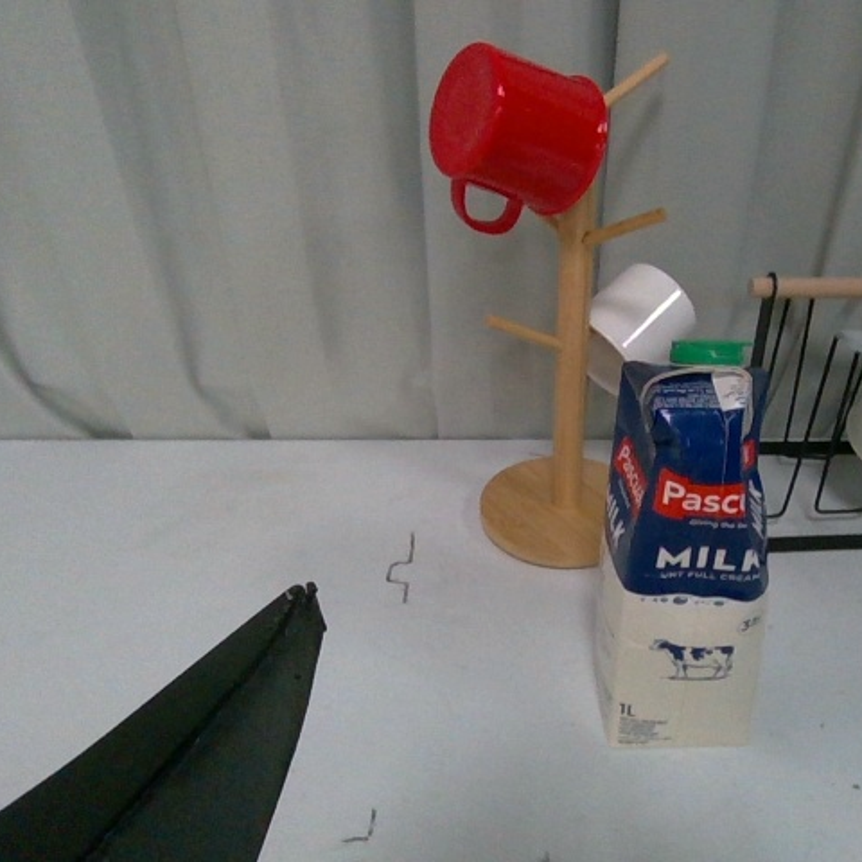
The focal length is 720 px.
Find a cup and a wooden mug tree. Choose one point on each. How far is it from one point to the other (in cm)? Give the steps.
Cup: at (518, 130), depth ≈ 33.7 cm
Wooden mug tree: at (541, 507), depth ≈ 52.1 cm
Offset in the image plane ≈ 19.5 cm
Depth offset = 52.1 − 33.7 = 18.4 cm
Distance = √(offset in the image plane² + depth offset²) = √(19.5² + 18.4²) = 26.8 cm
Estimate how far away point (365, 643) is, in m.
0.42
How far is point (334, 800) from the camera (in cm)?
33.9
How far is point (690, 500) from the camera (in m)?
0.27
